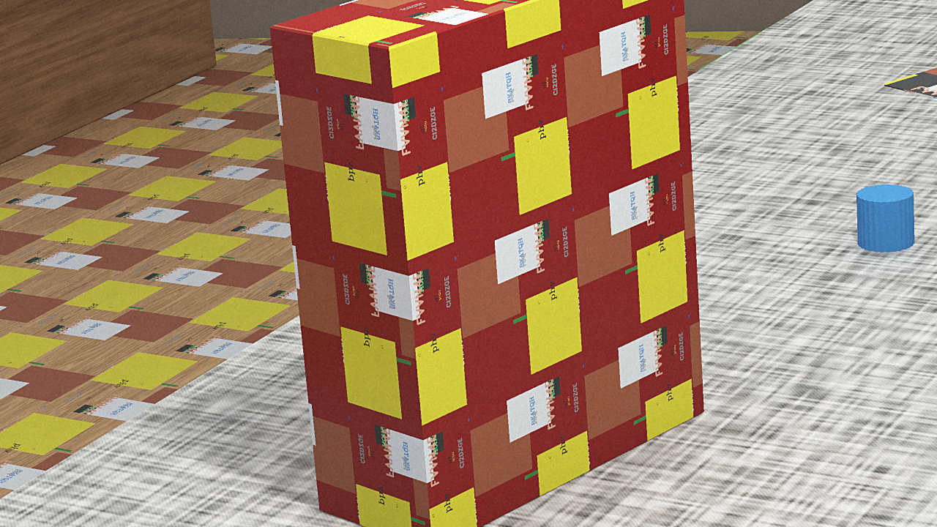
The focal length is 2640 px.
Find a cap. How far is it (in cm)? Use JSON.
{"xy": [885, 218], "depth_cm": 129.0}
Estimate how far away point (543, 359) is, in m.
1.04
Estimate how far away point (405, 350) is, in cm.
99.1
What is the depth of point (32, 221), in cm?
361.1
